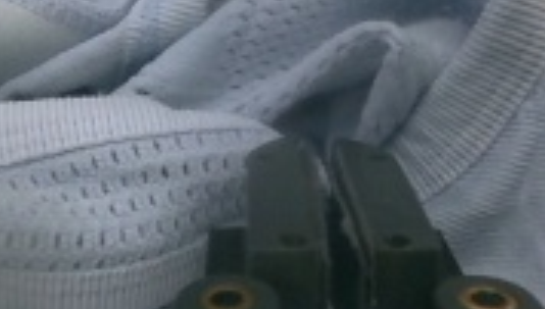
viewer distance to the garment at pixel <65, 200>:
9.3 centimetres
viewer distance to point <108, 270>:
9.5 centimetres
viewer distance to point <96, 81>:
12.3 centimetres
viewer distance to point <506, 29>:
10.7 centimetres
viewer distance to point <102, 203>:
9.5 centimetres
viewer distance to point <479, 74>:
11.1 centimetres
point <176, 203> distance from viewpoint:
10.1 centimetres
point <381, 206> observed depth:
8.4 centimetres
